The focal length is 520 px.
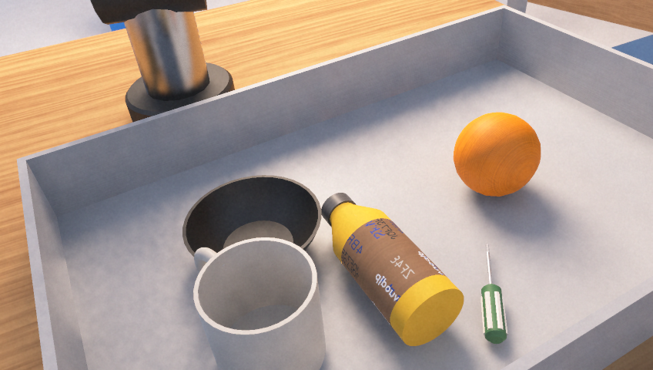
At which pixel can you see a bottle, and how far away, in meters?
[392, 270], 0.378 meters

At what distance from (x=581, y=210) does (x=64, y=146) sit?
492 mm

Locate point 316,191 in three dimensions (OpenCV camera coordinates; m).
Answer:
(-0.011, 0.007, 0.534)

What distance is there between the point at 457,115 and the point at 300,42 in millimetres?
315

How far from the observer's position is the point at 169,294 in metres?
0.44

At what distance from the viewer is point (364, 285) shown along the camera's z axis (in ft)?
1.30

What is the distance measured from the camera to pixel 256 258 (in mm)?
386

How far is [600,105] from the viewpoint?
603 mm

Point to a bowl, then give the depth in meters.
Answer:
[252,213], 0.501 meters

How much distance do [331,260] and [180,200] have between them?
0.18 meters

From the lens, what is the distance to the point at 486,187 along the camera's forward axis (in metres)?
0.47

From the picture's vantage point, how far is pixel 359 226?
0.41 meters

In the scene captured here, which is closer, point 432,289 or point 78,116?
point 432,289

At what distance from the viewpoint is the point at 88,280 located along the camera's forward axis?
46.2 centimetres

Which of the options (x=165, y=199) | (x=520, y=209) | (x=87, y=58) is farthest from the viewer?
(x=87, y=58)

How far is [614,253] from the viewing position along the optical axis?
442 millimetres

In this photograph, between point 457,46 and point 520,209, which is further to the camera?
point 457,46

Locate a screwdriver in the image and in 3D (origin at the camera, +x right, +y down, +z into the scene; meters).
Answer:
(493, 308), at (0.124, 0.092, 0.389)

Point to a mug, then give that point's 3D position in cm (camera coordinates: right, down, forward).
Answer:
(259, 301), at (-5.4, 9.2, 41.5)

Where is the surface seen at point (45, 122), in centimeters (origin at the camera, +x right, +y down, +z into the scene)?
(-37.1, -8.3, 68.9)

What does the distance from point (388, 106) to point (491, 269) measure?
0.28m
